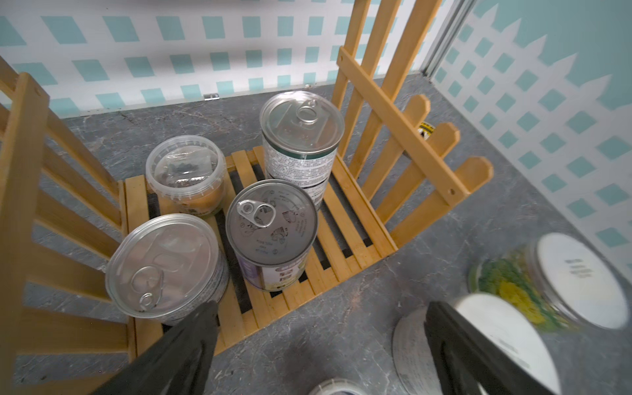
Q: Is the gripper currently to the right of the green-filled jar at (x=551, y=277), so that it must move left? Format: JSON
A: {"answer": false}
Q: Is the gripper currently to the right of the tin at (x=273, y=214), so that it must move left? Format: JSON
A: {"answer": true}
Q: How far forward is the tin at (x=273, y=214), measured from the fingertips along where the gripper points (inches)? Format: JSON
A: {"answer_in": 3.7}
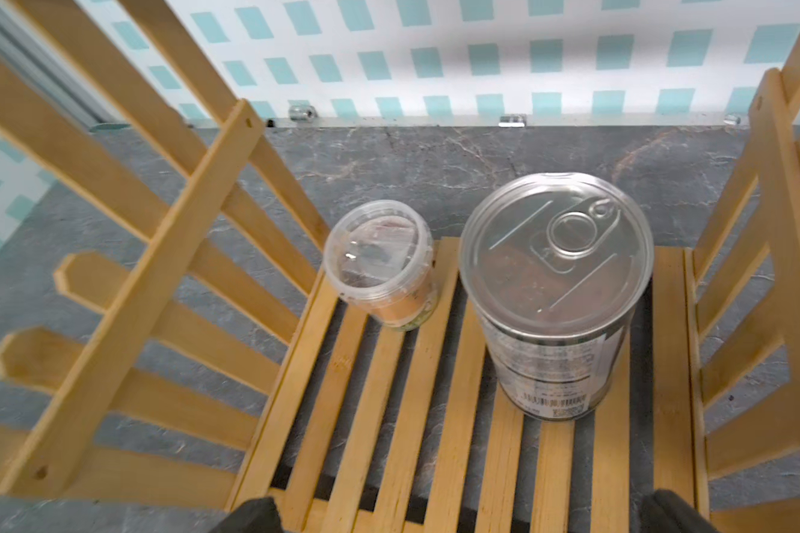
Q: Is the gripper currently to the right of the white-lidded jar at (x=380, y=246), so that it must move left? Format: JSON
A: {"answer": true}
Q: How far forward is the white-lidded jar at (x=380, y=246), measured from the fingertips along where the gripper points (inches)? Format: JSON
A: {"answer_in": 7.3}
